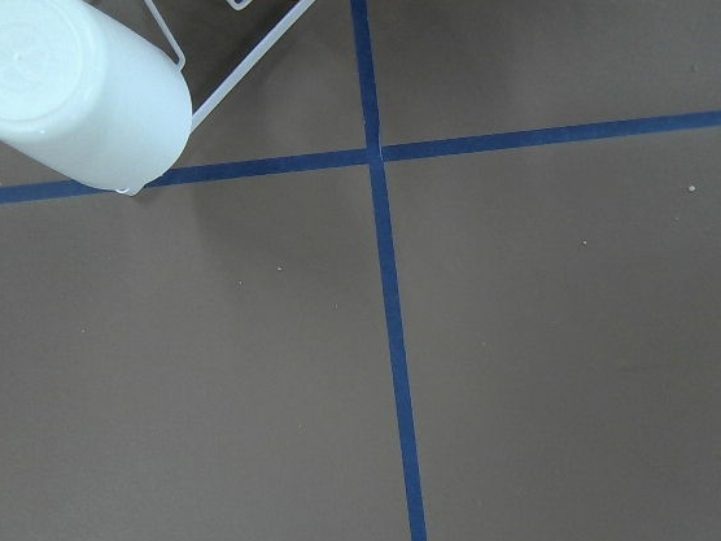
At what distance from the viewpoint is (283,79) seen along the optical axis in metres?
0.372

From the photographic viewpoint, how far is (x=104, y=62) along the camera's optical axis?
0.706ft

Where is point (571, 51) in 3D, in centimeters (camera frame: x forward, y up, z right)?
(37.4, 13.6, 13.1)

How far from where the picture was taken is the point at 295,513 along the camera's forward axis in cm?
37.8

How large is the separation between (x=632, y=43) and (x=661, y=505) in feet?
0.970

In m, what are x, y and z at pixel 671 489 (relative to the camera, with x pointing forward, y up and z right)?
(0.381, -0.142, 0.201)

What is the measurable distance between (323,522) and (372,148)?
23.6cm

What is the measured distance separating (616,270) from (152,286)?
290 mm

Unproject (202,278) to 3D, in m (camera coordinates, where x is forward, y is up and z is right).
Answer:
(0.374, -0.005, -0.097)

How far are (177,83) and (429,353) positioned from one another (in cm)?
21.2

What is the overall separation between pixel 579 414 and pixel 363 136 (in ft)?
0.728

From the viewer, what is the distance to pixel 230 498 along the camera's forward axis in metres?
0.377

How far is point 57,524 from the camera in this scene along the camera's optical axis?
376 millimetres

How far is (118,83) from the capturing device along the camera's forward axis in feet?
0.731

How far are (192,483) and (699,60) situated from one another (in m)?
0.414

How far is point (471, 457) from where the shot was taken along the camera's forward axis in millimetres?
379

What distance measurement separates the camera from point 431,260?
14.79 inches

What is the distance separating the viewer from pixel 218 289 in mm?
374
